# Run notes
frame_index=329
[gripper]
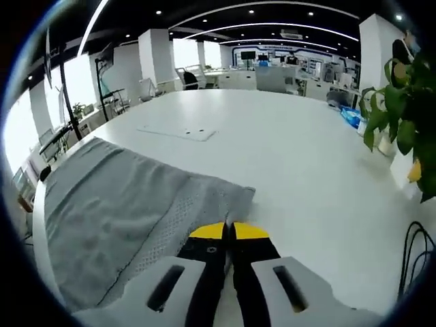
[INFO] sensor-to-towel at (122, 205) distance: 159 millimetres
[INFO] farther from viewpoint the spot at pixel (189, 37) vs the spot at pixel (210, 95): the spot at pixel (189, 37)
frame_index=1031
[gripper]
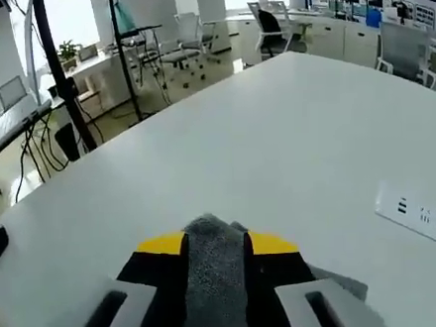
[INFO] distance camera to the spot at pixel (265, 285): 67 millimetres
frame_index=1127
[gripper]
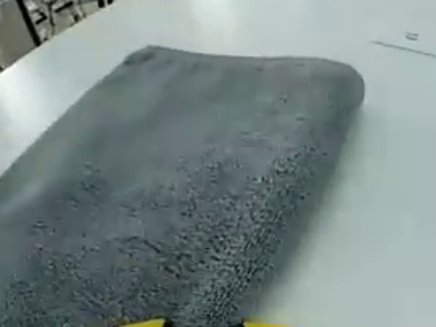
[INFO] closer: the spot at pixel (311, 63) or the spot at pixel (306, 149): the spot at pixel (306, 149)
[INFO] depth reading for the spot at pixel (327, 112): 175 millimetres
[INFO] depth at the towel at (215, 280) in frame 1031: 169 millimetres
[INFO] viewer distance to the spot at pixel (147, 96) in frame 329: 2681 millimetres
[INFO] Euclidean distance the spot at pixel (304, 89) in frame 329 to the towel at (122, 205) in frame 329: 2537 millimetres
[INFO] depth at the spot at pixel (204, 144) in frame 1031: 344 millimetres
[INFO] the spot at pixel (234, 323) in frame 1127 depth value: 112 millimetres
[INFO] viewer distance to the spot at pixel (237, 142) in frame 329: 298 millimetres
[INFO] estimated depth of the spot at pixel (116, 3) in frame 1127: 523 millimetres
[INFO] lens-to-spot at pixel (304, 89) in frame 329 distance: 1887 millimetres
